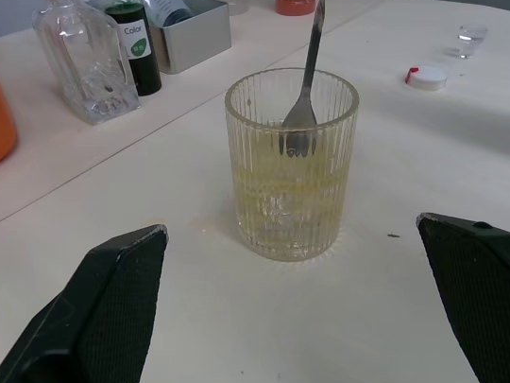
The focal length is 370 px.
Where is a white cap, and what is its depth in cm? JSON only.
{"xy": [423, 77], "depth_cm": 37.9}
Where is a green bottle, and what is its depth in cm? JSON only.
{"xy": [123, 4], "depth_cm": 34.4}
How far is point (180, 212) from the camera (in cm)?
26.7
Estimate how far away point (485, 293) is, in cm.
7.3
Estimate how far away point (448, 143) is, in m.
0.312
